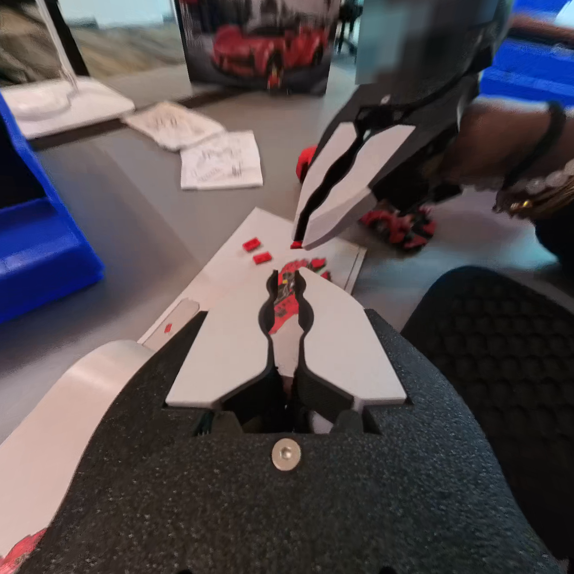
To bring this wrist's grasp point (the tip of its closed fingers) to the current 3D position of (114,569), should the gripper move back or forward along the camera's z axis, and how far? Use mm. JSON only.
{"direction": "back", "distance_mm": 107}

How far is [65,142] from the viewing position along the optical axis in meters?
0.310

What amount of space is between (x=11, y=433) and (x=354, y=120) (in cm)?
28.3

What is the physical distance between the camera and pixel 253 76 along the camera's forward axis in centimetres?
45.2

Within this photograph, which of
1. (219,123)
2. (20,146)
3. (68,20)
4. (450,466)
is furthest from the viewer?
(68,20)

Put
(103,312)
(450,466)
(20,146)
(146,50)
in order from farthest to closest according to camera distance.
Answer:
1. (146,50)
2. (103,312)
3. (20,146)
4. (450,466)

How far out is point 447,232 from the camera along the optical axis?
27.1 centimetres

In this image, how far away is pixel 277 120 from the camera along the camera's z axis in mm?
400

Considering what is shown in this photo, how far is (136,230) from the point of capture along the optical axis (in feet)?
0.763

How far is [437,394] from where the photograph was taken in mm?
64

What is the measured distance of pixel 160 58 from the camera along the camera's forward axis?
104.65 inches

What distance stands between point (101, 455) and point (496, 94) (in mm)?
474

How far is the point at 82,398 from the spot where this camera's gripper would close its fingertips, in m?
0.132

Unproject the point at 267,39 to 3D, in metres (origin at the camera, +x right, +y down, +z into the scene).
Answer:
(-0.033, -0.425, 0.413)

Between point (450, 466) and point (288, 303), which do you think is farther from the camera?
point (288, 303)

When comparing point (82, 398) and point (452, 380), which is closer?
point (82, 398)

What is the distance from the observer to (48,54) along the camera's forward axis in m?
2.452

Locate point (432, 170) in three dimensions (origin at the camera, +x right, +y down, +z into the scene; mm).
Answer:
(103, -83, 171)

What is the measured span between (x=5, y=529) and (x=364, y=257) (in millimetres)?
277

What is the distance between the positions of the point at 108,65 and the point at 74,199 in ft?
11.105

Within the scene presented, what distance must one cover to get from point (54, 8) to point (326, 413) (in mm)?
2037

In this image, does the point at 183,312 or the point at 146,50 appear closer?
the point at 183,312

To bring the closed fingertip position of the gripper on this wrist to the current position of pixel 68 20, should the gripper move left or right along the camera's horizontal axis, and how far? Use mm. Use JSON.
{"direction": "left", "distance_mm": 2688}

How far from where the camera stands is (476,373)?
6.26 inches

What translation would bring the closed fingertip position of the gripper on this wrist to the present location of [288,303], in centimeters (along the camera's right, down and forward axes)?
(0.1, 2.2, 5.4)

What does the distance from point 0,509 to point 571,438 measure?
30.0 centimetres

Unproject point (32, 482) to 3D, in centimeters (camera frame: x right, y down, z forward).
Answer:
(-12.4, 9.5, 11.8)
